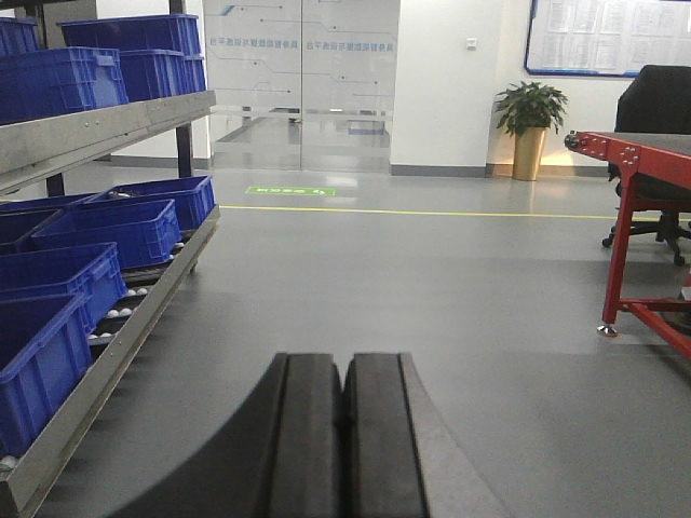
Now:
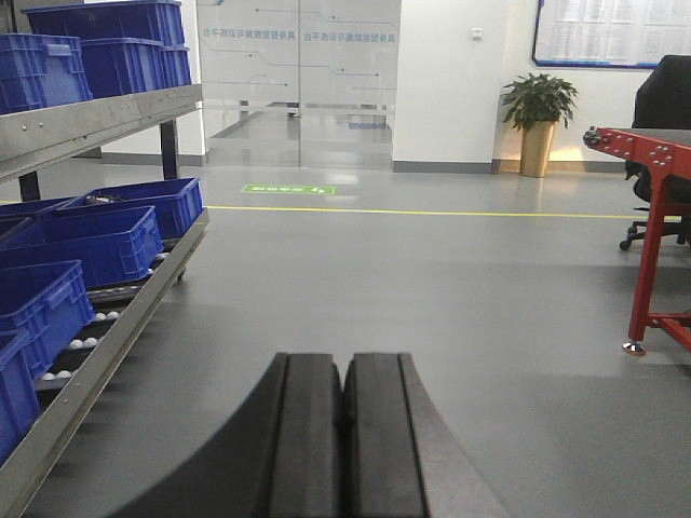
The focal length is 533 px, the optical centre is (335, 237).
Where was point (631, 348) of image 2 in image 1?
[604, 330]
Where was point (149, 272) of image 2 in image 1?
[170, 257]
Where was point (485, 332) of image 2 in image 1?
[473, 317]
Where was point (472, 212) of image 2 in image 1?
[465, 212]
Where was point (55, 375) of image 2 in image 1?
[98, 336]
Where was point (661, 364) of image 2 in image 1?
[631, 344]
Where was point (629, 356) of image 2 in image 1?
[603, 338]
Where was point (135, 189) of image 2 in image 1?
[153, 186]
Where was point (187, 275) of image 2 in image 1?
[198, 267]
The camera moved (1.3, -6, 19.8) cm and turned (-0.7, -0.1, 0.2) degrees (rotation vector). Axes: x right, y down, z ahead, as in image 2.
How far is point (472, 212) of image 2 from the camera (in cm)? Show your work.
Same point in image 1: (465, 212)
Lens distortion: small
With the camera's turn undone = (465, 212) rotated by (0.7, 0.1, -0.2) degrees = (466, 205)
Parallax in y = 205 - 212 = -7 px, too small to triangulate
Estimated depth: about 371.0 cm
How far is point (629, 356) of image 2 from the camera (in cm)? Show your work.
Same point in image 1: (603, 338)
Lens distortion: small
With the camera's turn undone = (603, 338) rotated by (0.7, 0.1, -0.2) degrees = (604, 330)
Parallax in y = 330 - 356 = -26 px
Pixels from centre = 330 - 237 = 93 px
Depth = (focal length * move down - pixels from centre * move ahead) / parallax = (533 * (-6) - 93 * 19.8) / (-26) = (-3198 - 1841.4) / (-26) = -5039.4 / (-26) = 193.8 cm
